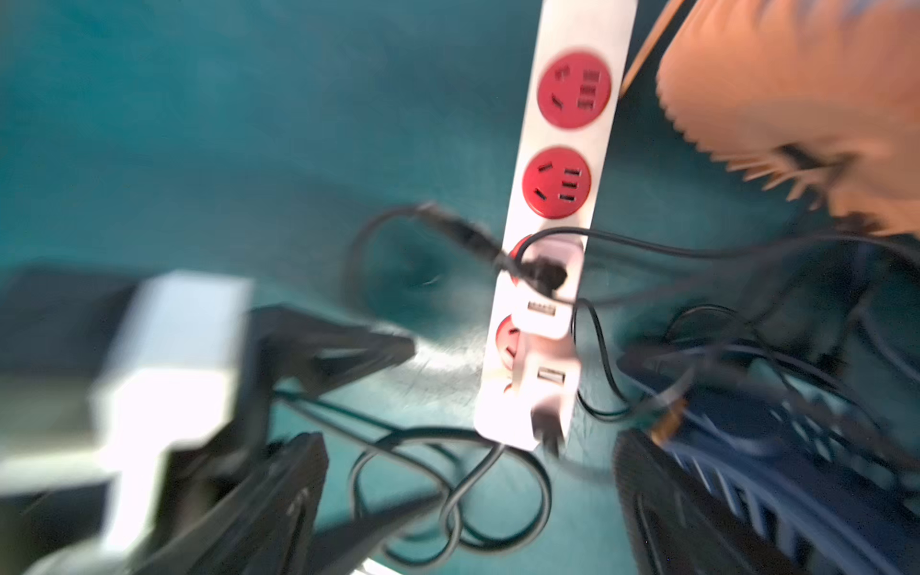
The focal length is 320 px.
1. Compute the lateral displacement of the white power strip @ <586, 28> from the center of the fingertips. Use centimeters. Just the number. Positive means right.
6.5
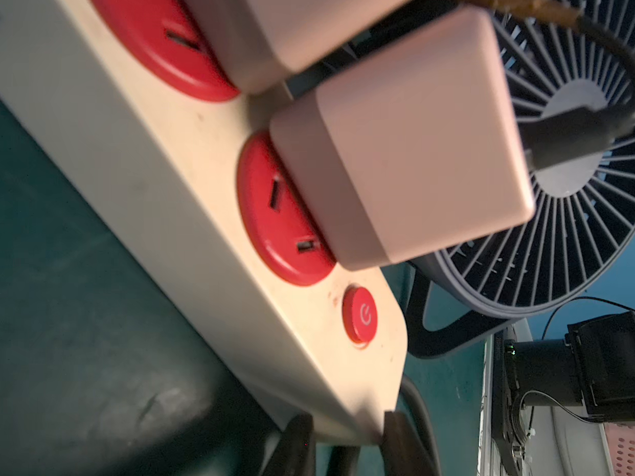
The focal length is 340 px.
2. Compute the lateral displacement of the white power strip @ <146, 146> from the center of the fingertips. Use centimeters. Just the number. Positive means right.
-3.3
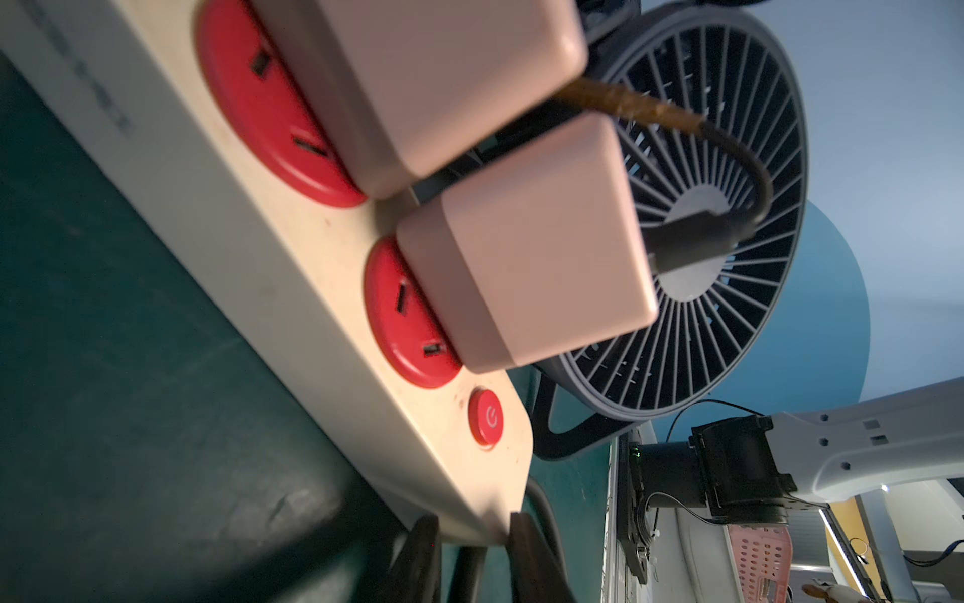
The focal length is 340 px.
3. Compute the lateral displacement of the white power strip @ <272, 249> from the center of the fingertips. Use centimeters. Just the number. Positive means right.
-3.5
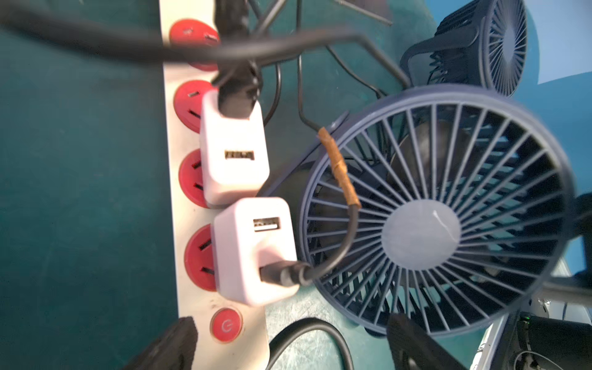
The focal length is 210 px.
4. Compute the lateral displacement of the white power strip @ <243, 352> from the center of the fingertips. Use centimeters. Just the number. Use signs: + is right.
-2.8
